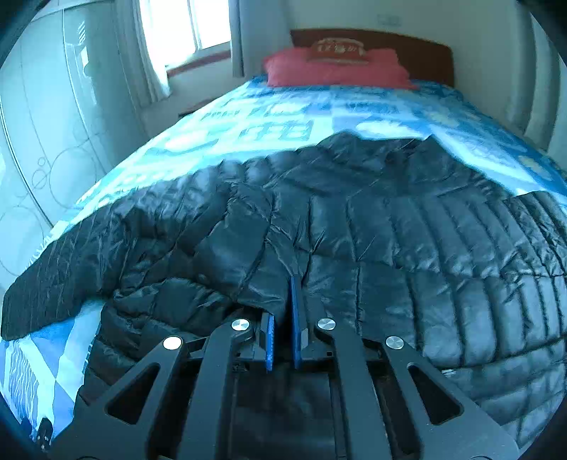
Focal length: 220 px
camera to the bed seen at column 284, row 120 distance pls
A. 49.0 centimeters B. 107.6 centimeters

A

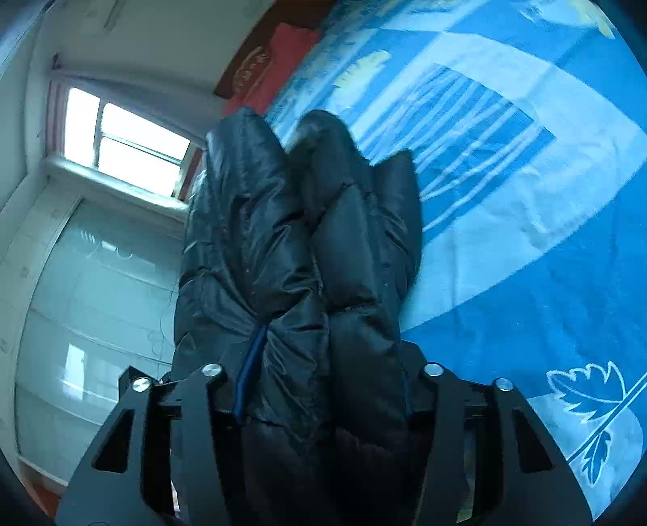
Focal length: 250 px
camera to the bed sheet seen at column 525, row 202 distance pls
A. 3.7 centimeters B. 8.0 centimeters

B

